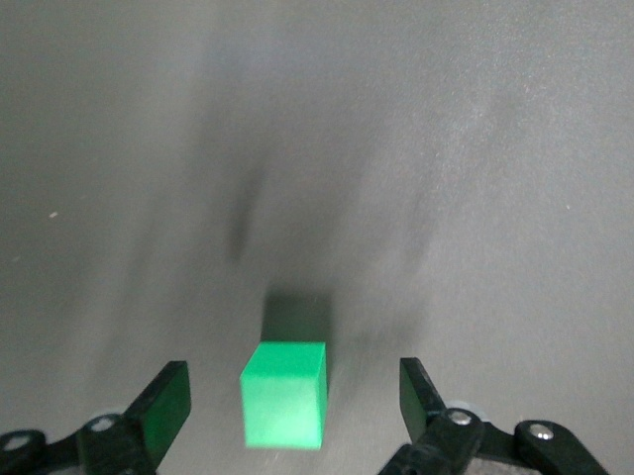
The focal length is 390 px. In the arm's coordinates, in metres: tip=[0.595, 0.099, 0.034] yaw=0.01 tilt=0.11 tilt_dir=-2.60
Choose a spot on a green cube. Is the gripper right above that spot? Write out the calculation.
Green cube: pixel (284, 408)
Spot straight below the gripper: (297, 380)
Offset right in the image ≈ -0.006 m
Offset up in the image ≈ -0.013 m
Image right, in the arm's axes = (cos(yaw), sin(yaw)) = (cos(0.01), sin(0.01)) = (1.000, 0.010)
Image up, in the arm's axes = (-sin(yaw), cos(yaw)) = (-0.010, 1.000)
Move = offset right × image right + offset up × image up = -0.006 × (1.000, 0.010) + (-0.013) × (-0.010, 1.000) = (-0.006, -0.013) m
Target = tip + move = (0.595, 0.099) + (-0.006, -0.013) = (0.589, 0.086) m
Length of the move = √((-0.006)² + (-0.013)²) = 0.014 m
Lined up (within 0.02 m)? 0.014 < 0.02, so yes
